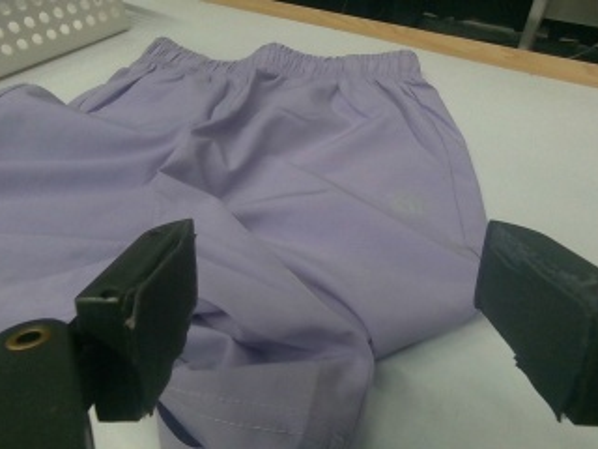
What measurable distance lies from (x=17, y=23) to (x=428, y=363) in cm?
45.1

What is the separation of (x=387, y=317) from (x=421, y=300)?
0.78 inches

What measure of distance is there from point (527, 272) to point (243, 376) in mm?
111

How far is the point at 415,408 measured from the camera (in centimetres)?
16.1

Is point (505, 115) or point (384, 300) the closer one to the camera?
point (384, 300)

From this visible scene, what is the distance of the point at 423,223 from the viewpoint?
0.766ft

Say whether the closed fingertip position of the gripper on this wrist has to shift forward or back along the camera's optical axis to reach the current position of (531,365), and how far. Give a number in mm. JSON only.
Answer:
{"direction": "back", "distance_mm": 33}

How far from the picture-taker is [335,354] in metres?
0.169

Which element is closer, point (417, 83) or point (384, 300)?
point (384, 300)

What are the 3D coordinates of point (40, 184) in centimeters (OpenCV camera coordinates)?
(-16.2, -2.5, 25.2)

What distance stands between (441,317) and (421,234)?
50 mm

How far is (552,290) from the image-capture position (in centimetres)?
7.2

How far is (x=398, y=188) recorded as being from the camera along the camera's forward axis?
10.00 inches

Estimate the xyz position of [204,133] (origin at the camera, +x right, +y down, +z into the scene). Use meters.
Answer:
(-0.065, -0.063, 0.281)

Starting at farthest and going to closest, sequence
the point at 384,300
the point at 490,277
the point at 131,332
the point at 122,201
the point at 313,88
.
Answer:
the point at 313,88, the point at 122,201, the point at 384,300, the point at 490,277, the point at 131,332

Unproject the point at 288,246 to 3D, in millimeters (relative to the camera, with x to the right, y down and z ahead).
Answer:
(-5, 12, 221)

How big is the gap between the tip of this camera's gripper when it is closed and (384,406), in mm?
86

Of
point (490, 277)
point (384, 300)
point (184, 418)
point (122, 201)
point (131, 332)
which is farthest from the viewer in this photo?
point (122, 201)

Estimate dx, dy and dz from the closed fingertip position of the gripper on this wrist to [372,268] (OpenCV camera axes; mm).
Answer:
(30, 14, 98)

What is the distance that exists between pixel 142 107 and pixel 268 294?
0.766ft

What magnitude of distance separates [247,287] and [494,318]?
0.372 feet

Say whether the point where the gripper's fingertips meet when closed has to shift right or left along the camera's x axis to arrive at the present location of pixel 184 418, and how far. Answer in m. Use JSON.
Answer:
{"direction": "left", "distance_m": 0.050}

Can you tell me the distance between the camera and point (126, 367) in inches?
2.51

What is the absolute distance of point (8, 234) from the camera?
0.232m

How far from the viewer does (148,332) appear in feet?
0.222

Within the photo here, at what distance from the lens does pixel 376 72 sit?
1.187ft

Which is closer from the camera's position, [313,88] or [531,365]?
[531,365]
